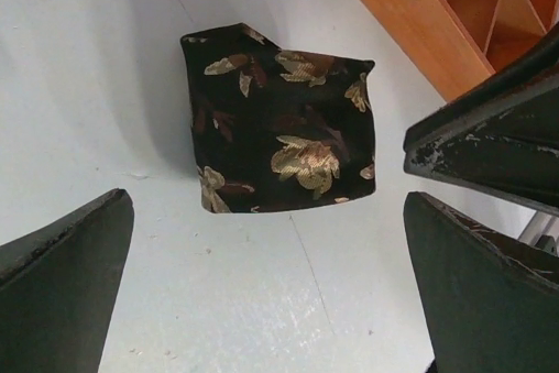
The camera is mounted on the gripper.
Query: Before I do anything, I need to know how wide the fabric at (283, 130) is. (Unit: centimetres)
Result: 7.8
